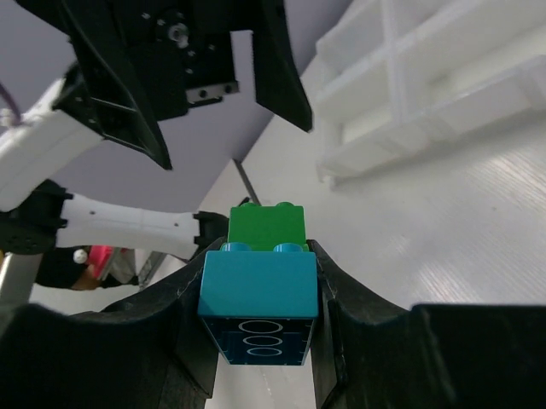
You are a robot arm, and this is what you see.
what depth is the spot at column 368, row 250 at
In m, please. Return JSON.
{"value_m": 0.471}
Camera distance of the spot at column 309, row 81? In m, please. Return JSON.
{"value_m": 0.702}
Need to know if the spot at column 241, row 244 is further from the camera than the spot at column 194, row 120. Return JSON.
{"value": false}
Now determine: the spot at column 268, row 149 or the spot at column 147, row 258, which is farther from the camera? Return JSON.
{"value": "spot at column 147, row 258"}
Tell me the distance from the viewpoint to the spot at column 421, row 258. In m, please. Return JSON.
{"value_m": 0.409}
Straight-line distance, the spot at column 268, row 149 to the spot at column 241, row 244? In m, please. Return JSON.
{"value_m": 0.646}
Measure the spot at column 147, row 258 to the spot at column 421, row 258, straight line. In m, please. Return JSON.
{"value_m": 0.907}
